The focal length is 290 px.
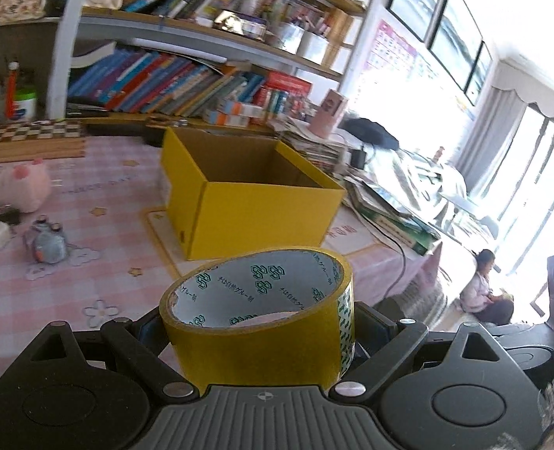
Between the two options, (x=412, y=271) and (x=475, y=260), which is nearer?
(x=412, y=271)

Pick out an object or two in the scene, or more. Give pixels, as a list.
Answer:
- tape roll [258,320]

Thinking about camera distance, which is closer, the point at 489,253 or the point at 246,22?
the point at 246,22

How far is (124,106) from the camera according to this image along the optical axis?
27.50 inches

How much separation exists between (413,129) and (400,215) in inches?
68.27

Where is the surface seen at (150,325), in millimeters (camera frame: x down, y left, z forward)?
(40, 50, 103)

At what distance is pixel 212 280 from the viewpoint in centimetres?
14.5

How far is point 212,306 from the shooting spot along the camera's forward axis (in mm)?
143

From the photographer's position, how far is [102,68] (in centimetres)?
59.8

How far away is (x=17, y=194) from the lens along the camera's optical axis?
0.280 metres

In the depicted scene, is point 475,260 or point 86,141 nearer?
point 86,141

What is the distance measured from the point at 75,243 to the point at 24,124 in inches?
17.06

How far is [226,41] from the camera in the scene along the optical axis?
74.6 centimetres

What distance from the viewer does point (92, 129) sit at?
2.065 feet

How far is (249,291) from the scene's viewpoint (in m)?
0.153

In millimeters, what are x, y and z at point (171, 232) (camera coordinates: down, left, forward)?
(10, 155, 412)

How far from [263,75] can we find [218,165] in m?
0.590

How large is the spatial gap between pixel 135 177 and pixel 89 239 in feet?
0.693
